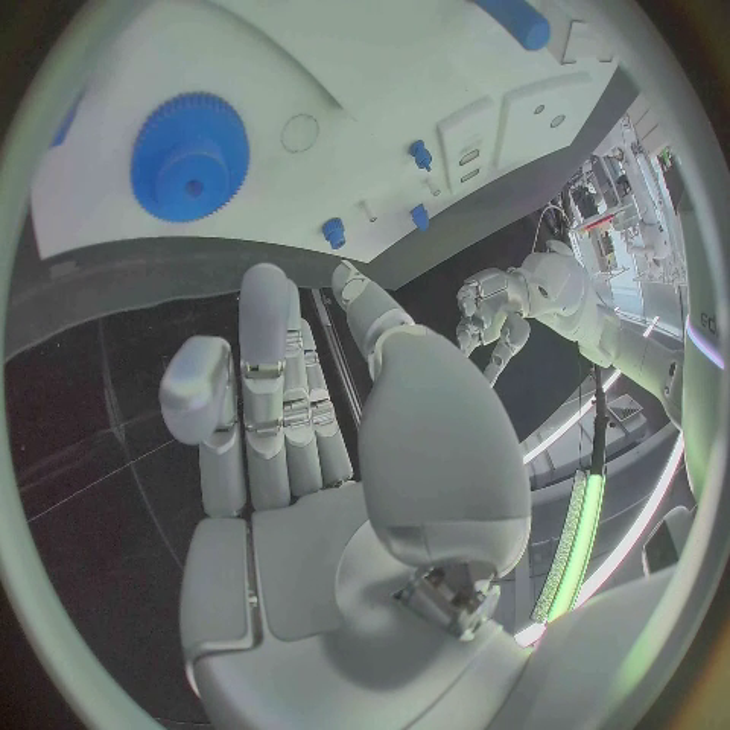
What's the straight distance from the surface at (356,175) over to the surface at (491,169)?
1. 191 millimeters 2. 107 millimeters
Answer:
1
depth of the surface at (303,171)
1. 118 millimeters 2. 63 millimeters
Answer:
1
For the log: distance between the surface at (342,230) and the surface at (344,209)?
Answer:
18 millimeters
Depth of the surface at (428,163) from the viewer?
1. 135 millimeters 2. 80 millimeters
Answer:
1
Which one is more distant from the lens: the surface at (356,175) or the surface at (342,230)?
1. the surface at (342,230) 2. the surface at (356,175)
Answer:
1
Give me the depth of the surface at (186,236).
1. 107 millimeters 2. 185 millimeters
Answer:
1
